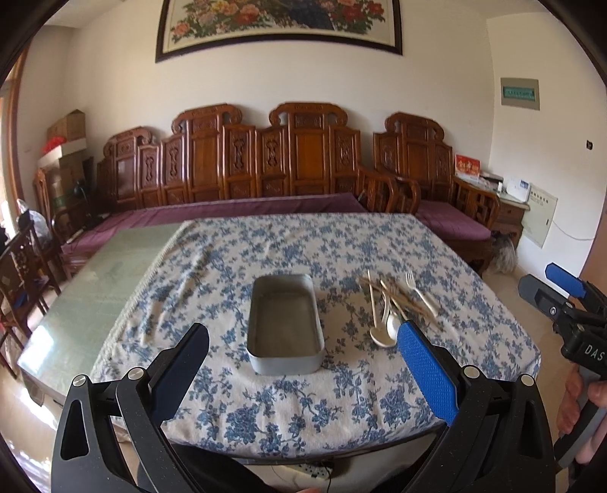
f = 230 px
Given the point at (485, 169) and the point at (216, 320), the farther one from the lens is the point at (485, 169).
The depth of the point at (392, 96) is 131 cm.
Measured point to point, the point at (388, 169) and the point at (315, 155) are 53 cm apart.
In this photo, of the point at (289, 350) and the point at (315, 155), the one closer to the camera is the point at (289, 350).
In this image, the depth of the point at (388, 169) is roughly 149 cm.
